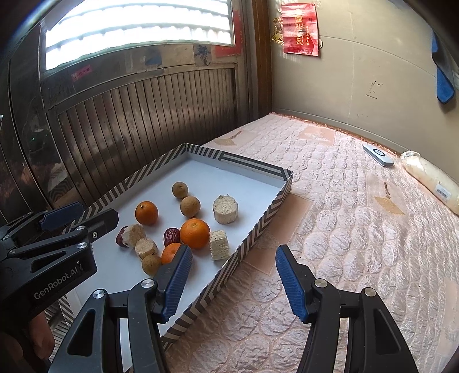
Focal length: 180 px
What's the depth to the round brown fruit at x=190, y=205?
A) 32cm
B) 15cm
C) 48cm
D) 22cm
D
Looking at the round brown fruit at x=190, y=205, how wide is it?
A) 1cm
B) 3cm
B
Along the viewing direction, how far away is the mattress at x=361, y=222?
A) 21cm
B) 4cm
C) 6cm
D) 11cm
A
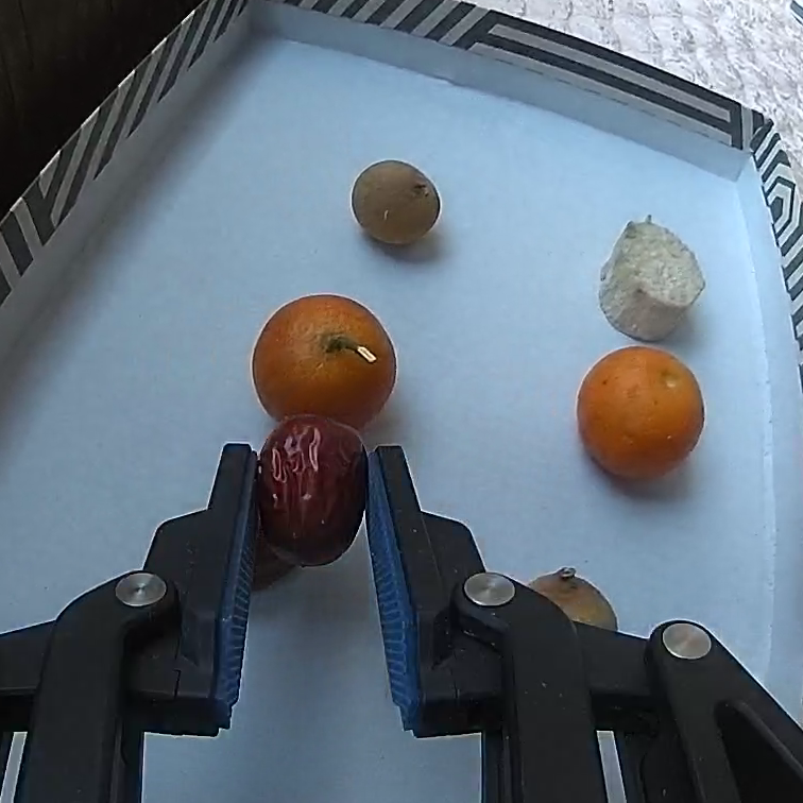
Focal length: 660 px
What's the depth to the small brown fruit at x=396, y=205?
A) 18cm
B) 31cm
A
